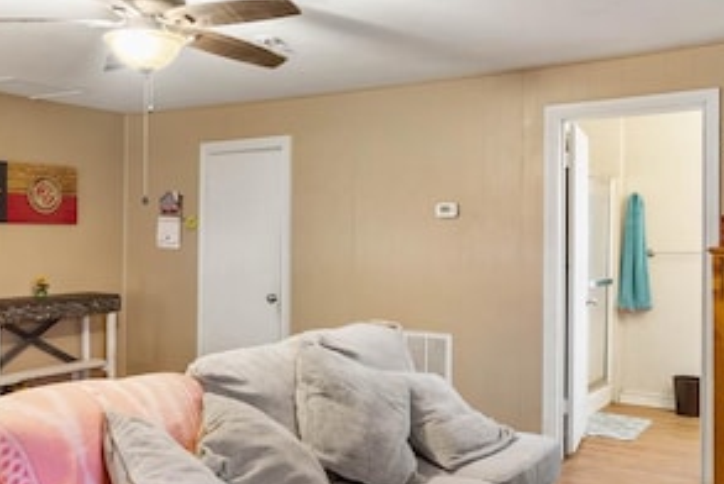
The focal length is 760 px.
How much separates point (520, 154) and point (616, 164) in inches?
84.7

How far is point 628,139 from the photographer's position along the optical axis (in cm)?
652

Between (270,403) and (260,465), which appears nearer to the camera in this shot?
(260,465)

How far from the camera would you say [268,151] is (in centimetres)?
571

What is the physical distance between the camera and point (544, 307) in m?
4.65

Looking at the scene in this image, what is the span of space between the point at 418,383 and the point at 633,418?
11.4 ft

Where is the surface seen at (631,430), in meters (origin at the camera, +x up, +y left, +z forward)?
(-1.36, -1.93, 5.53)

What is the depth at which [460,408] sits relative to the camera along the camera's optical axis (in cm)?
319

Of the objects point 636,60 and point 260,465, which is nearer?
point 260,465

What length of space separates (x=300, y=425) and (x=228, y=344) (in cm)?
327

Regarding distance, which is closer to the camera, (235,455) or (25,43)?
(235,455)

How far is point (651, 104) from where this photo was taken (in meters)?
4.29

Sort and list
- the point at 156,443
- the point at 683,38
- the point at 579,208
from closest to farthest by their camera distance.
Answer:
the point at 156,443, the point at 683,38, the point at 579,208

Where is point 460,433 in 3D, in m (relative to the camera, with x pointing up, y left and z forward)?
(-0.76, -0.39, 3.04)

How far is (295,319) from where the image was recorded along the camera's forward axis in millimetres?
5573

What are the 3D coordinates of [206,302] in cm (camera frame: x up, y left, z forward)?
(-48, 123, 596)

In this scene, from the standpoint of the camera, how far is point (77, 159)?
597 centimetres

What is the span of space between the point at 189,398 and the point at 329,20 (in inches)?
79.4

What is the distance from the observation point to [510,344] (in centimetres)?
478

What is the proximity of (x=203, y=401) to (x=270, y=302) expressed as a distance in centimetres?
321

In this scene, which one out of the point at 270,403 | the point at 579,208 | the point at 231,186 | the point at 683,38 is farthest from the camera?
the point at 231,186

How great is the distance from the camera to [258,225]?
5.74m

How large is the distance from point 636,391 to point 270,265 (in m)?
3.28
